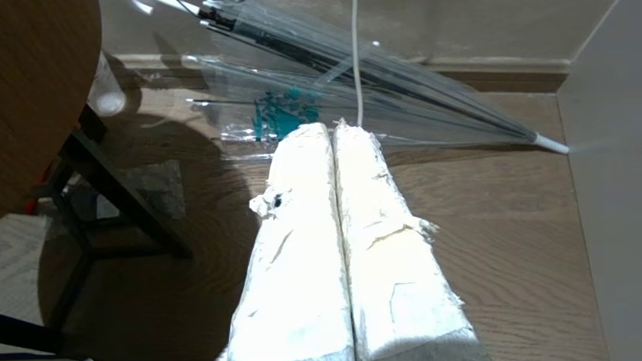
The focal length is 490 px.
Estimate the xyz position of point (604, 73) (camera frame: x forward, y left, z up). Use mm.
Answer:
(699, -391, 149)

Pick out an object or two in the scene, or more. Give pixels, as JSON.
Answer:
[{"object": "clear folded umbrella", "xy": [347, 75]}]

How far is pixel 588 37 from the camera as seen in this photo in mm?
740

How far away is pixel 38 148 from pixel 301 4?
0.47 m

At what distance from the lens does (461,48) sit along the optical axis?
0.78m

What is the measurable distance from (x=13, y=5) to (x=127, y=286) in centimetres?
54.4

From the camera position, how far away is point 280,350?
0.230 feet

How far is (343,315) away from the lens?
74mm

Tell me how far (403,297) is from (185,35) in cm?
75.9

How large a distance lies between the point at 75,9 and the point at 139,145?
50.4 centimetres

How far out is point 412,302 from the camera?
7.6cm

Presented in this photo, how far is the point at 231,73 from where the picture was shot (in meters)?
0.72

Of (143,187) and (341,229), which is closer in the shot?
(341,229)

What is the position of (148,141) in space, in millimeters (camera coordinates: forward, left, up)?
(817, 295, 66)

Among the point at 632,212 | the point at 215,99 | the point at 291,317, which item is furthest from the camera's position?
the point at 215,99

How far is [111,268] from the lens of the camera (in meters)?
0.74

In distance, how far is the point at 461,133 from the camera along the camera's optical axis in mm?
781

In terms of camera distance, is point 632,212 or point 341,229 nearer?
point 341,229
